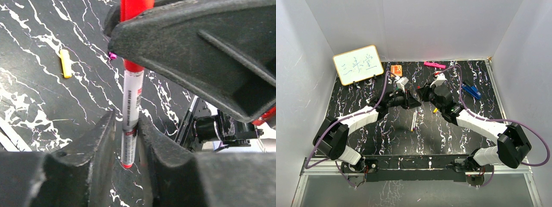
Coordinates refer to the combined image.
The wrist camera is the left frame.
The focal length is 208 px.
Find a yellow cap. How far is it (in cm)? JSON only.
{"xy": [66, 63], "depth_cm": 31.1}
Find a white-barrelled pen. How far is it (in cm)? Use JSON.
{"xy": [131, 105], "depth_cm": 11.6}
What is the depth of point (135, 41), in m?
0.081
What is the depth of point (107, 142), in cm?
9.0
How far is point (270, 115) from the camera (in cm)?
10.5
